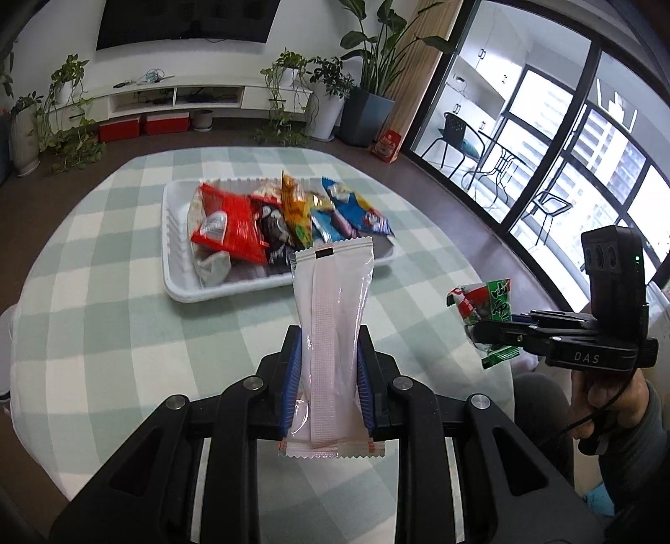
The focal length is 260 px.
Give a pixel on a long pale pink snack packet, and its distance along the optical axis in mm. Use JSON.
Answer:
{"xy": [332, 317], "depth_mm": 114}

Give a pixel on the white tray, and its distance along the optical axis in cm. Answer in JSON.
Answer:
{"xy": [176, 268], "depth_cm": 23.9}

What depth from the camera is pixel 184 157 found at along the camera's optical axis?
1.317 feet

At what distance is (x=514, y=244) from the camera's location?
193.9 centimetres

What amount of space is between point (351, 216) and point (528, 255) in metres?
2.39

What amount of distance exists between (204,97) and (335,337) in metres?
2.12

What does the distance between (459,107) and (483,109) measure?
56.0cm

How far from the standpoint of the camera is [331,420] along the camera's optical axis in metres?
0.09

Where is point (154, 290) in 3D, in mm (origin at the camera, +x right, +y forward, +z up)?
(-183, 229, -22)

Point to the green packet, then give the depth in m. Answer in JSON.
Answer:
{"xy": [485, 301], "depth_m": 0.187}

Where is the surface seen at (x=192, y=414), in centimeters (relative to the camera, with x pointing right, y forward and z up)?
(-4.3, 6.5, -4.6)

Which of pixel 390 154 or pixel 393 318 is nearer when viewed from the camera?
pixel 393 318

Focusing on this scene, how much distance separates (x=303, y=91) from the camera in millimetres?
1666

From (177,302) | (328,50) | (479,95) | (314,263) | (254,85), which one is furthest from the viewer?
(479,95)

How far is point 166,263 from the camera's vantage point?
0.721 feet

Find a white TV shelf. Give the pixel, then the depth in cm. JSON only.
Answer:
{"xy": [167, 96], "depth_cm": 131.3}

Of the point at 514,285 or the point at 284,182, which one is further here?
the point at 514,285

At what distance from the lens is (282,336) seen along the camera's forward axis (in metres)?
0.24

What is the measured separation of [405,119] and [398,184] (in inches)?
37.33

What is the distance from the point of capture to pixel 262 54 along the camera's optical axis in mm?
1498

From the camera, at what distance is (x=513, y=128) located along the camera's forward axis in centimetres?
249.7
